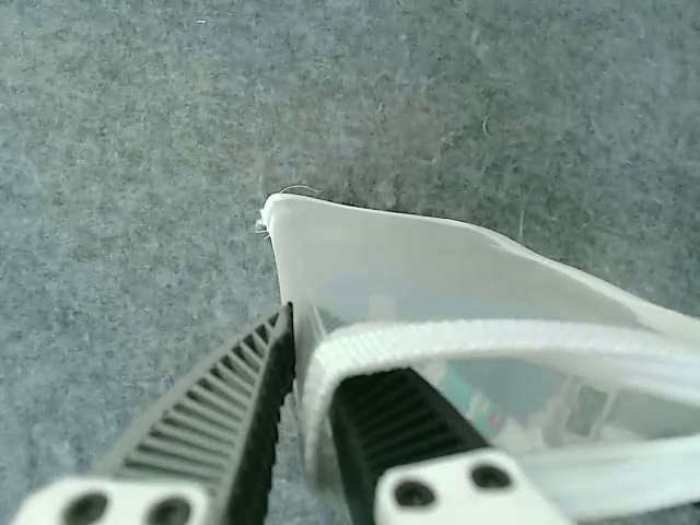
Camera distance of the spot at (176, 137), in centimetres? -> That's 27.9 cm.
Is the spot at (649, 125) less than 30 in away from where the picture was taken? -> yep
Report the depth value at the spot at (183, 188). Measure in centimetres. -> It's roughly 27.8 cm from the lens.
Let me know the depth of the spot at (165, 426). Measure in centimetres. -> Its depth is about 9.2 cm.
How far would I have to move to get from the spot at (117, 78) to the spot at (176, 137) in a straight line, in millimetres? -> I get 46 mm.
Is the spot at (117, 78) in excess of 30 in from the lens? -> nope
